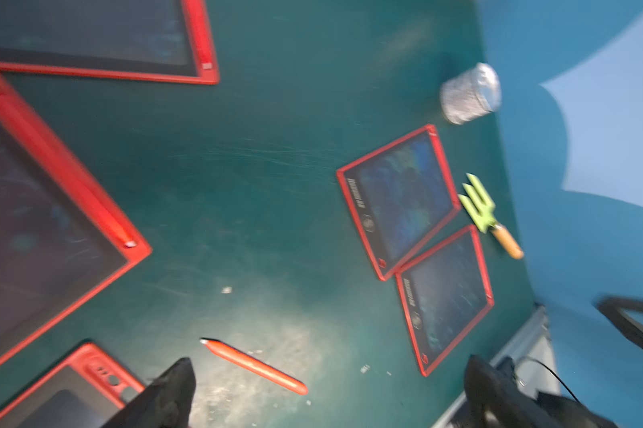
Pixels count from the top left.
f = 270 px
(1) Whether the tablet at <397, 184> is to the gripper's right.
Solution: yes
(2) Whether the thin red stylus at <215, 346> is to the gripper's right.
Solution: no
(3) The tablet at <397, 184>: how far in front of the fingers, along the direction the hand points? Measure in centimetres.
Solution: 28.8 cm
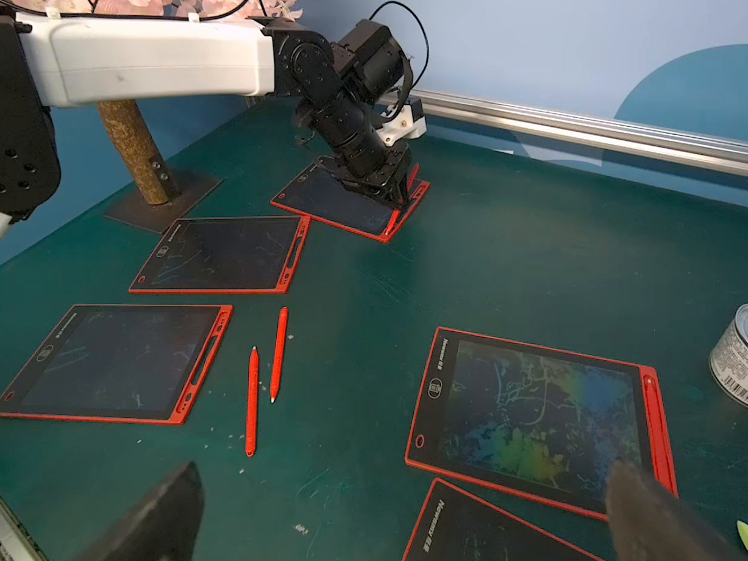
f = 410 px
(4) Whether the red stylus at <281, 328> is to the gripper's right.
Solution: no
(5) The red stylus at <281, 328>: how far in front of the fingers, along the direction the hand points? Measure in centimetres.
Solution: 34.2 cm
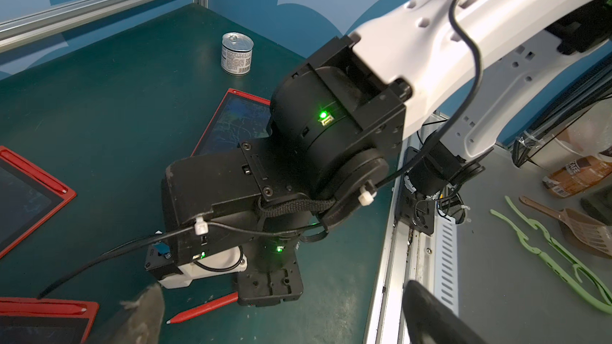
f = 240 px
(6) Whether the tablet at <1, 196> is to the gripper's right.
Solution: no
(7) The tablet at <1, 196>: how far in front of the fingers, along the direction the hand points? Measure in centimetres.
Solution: 19.3 cm
